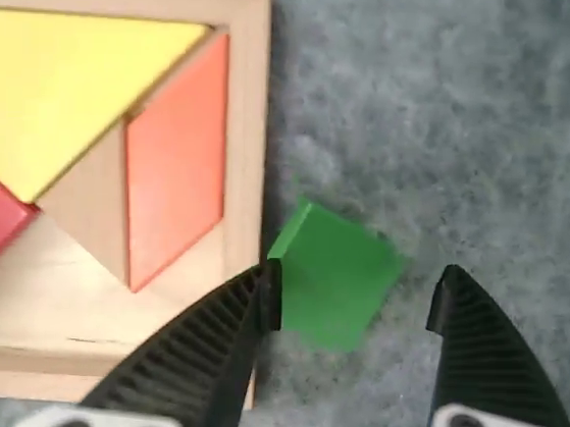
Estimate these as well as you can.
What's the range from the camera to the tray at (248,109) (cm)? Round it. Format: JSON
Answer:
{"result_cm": 12}
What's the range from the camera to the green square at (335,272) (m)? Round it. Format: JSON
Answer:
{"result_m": 0.13}
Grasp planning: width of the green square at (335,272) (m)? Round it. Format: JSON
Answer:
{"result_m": 0.04}
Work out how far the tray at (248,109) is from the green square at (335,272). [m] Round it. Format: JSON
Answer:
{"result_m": 0.05}
